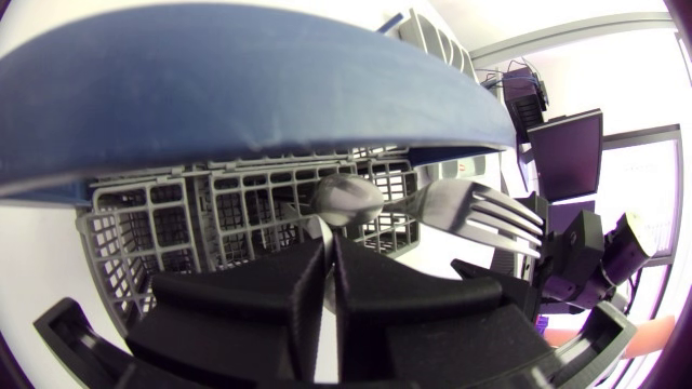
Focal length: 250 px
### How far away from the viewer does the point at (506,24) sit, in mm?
770

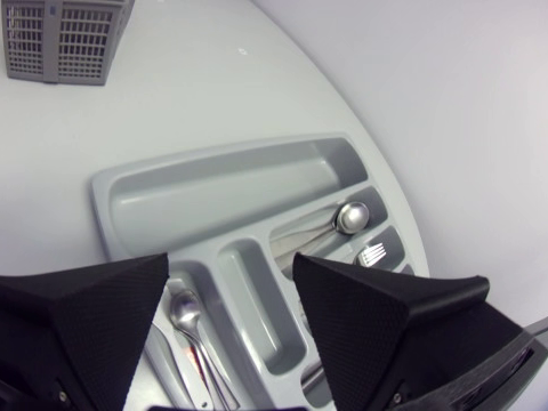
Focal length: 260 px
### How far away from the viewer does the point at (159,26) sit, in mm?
347

